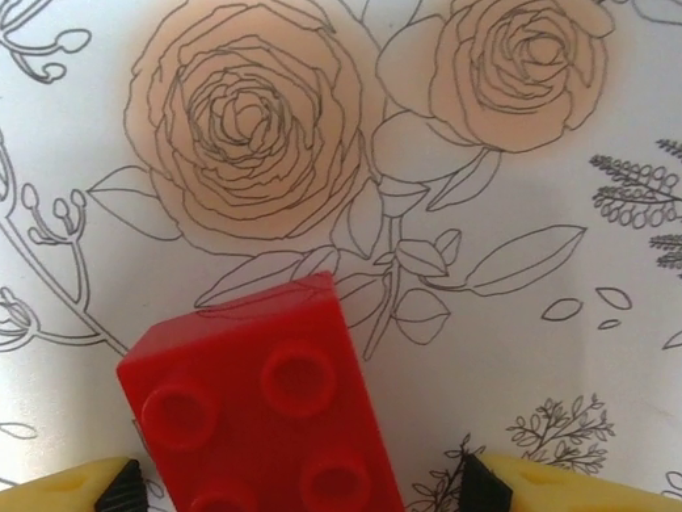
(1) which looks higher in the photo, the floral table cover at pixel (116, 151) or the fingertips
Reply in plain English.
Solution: In the photo, the floral table cover at pixel (116, 151) appears higher than the fingertips.
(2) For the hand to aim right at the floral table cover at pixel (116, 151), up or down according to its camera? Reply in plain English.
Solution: Seen from the hand camera, aiming at the floral table cover calls for a shift up.
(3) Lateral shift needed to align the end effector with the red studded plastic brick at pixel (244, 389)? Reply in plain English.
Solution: The left/right gap between the gripper fingers and the red studded plastic brick measures 8 mm to the left.
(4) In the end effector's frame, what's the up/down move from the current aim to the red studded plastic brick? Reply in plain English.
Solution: In the gripper's frame, the red studded plastic brick sits relative to its pointing line, up or down, at 31 mm up.
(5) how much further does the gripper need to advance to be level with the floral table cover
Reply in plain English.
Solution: In the pointing direction, the distance still to close between the jaws and the floral table cover is 12 mm.
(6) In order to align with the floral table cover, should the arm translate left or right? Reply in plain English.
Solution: Compared with the jaws, the floral table cover is off to the left.
